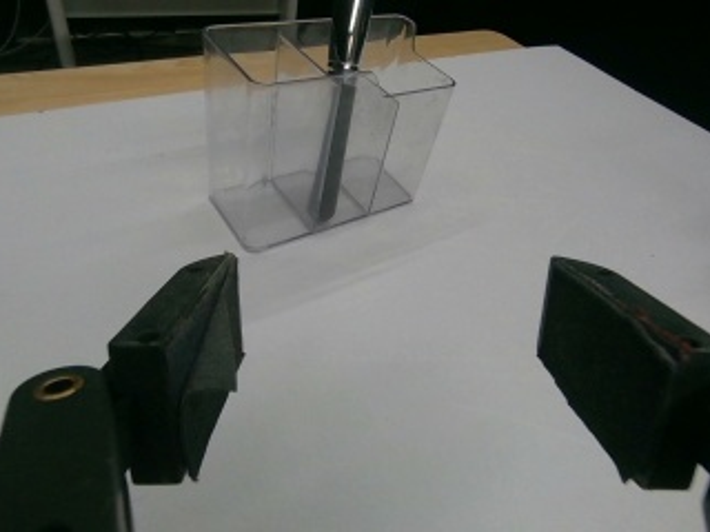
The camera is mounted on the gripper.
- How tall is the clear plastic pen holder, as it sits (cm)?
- 10.0 centimeters
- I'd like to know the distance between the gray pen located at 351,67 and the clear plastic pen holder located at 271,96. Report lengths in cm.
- 7.7 centimeters
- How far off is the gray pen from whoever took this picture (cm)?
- 26.4 centimeters
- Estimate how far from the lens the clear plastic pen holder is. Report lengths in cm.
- 20.6 centimeters
